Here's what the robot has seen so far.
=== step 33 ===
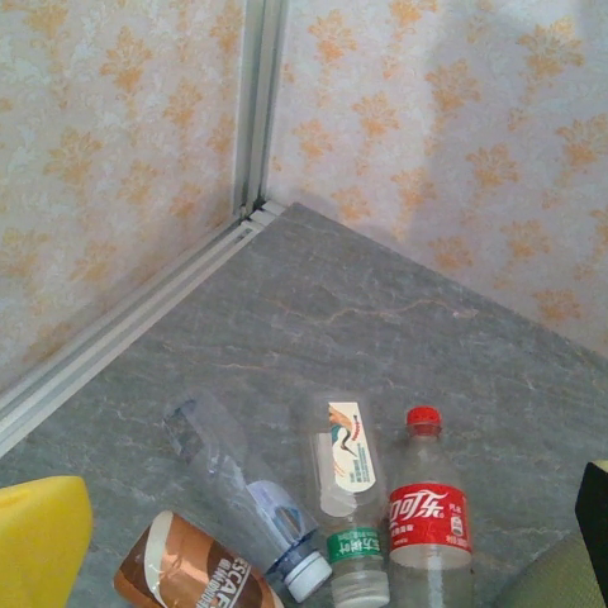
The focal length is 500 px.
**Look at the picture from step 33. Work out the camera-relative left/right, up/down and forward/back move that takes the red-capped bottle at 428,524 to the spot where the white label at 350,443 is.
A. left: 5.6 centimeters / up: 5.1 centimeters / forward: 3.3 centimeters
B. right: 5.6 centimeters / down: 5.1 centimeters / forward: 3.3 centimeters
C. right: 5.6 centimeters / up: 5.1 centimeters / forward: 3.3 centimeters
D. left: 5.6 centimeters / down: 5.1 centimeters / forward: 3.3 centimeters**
A.

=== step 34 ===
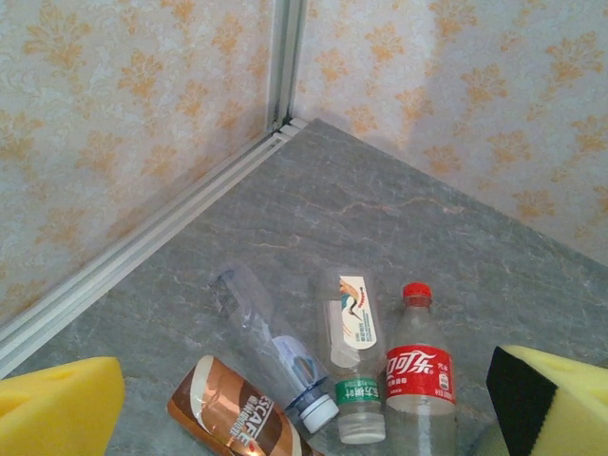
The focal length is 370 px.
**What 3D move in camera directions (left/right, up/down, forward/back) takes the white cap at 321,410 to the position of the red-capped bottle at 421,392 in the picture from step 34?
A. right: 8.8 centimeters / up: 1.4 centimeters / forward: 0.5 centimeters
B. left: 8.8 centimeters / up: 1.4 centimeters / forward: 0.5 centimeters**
A.

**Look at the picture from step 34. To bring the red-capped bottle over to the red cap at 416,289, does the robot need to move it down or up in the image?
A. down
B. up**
B.

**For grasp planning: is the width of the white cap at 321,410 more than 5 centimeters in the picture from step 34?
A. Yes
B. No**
B.

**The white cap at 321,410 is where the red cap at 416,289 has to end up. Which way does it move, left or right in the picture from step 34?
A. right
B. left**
B.

